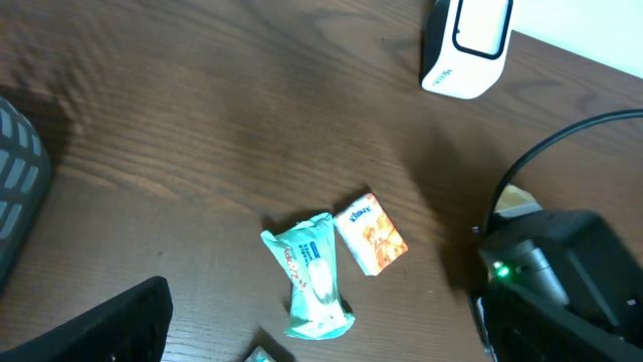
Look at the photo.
Along the camera's viewing axis, the spot at x=390, y=331 is 35.9 centimeters out.
From the lens, the spot at x=189, y=312 is about 31.0 centimeters away.
The distance between the lens and the spot at x=136, y=133 is 32.8 centimeters.
The photo places the spot at x=589, y=286 at a depth of 17.1 centimeters.
The scene depth at the spot at x=140, y=341 is 8.4 centimeters.
Measured in 3D, the distance from the spot at x=136, y=133 to the spot at x=140, y=341 is 29.6 centimeters.
The spot at x=244, y=27 sits 38.1 centimeters from the camera.
Relative to the camera, the spot at x=313, y=215 sits at a depth of 36.0 centimeters.
